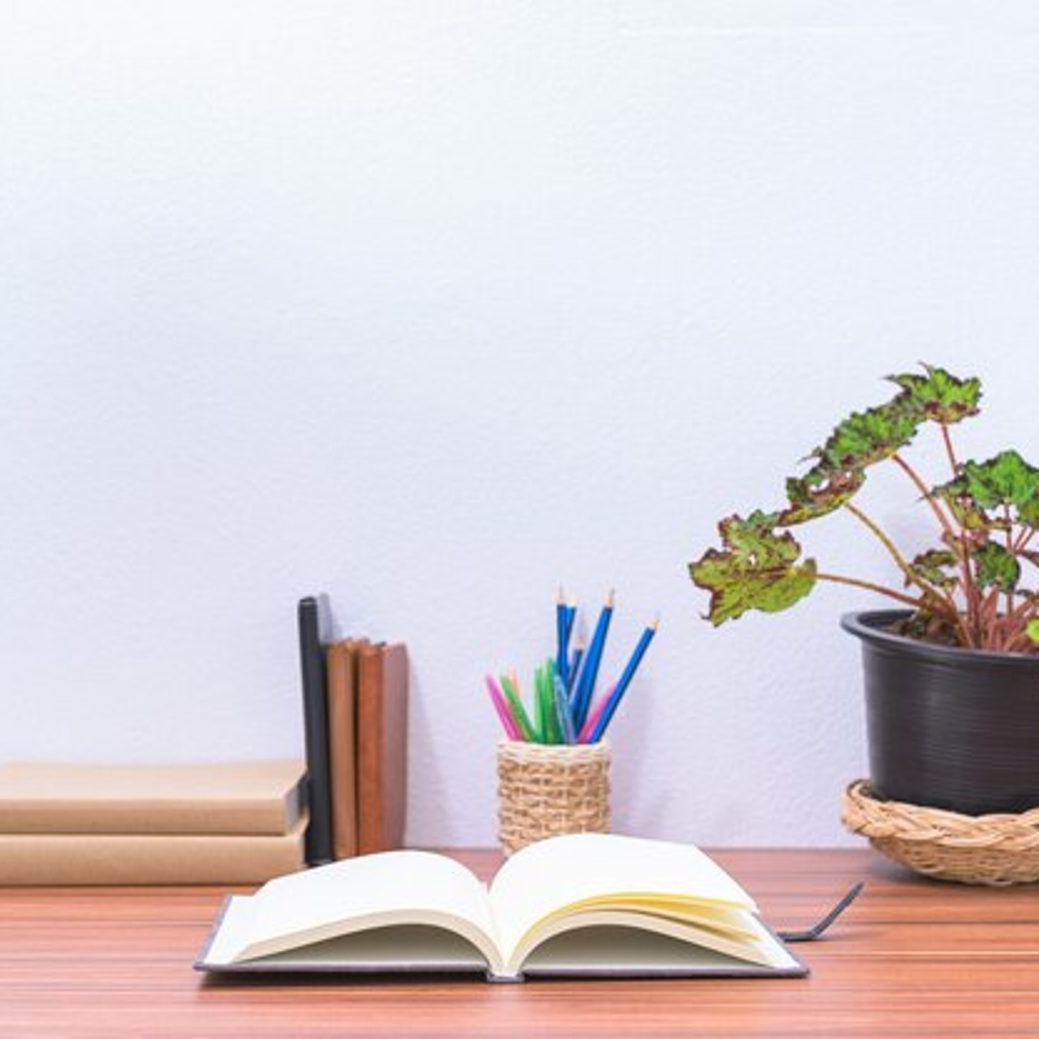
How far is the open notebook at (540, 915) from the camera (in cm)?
94.1
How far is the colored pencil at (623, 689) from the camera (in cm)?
125.3
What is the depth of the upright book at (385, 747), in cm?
123.7
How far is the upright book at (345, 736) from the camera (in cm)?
123.4
